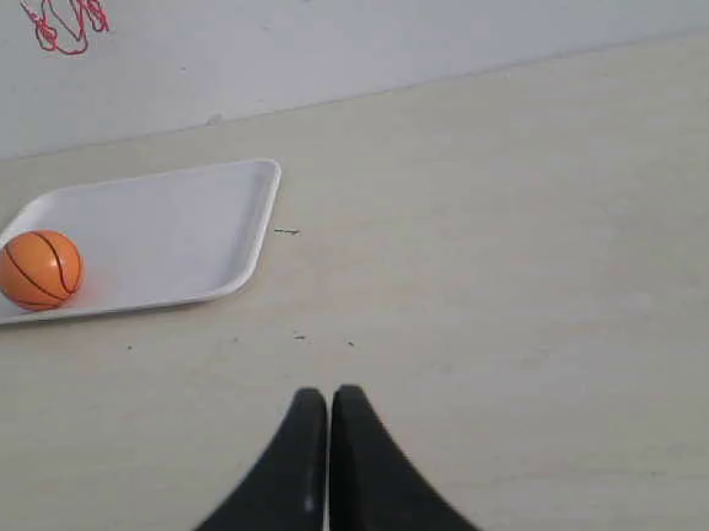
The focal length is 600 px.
### My fingers vs the tray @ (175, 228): how far apart, left to right? No need to be exact.
Should be 0.13m left.

### How much reach is still needed along the approach axis to get level with the tray? No need to be exact.
Around 0.39m to go.

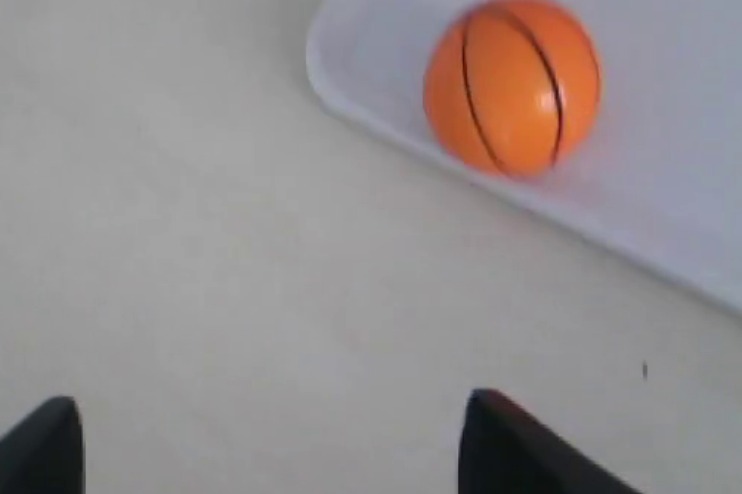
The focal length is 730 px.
### My fingers vs the ball @ (512, 85): how far apart, left to right? No need to be exact.
Should be 0.08m right.

### How much reach is still needed along the approach axis to get level with the tray @ (674, 166)? No need to be exact.
Around 0.15m to go.

